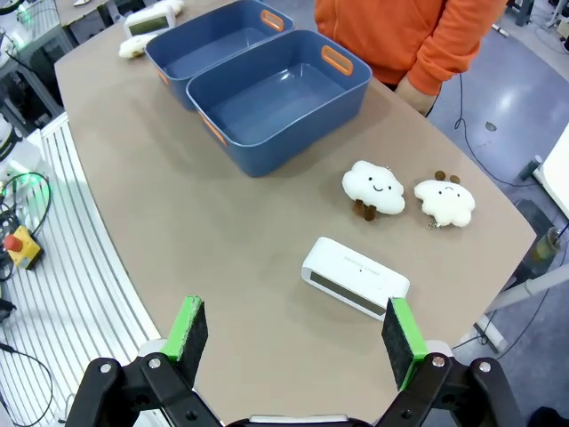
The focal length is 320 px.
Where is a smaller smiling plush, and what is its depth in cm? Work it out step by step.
Position in the image: (370, 184)
Endpoints: (360, 161), (384, 212)
Apparent size = sqrt((384 - 360)^2 + (212 - 161)^2) = 56 px
True size ≈ 8.7 cm
Distance from the camera = focal length * true size / apparent size = 320 * 8.7 / 56 = 49.7 cm
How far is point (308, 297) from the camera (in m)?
0.445
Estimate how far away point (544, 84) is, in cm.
191.6
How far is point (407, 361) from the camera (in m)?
0.099
